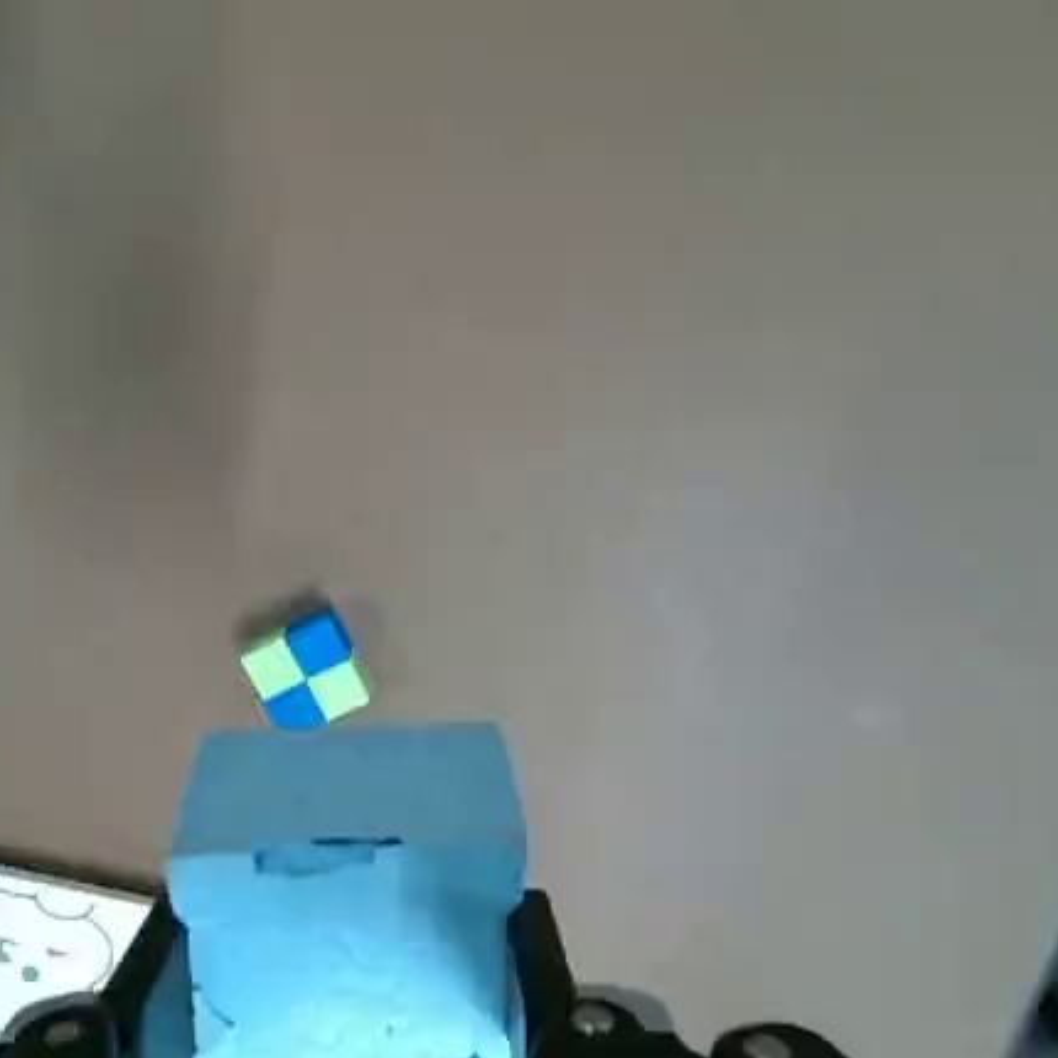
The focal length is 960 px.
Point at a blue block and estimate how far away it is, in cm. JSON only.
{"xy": [318, 638], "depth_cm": 37.3}
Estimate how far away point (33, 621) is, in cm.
38.7
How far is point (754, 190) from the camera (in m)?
0.35
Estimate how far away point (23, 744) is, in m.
0.40
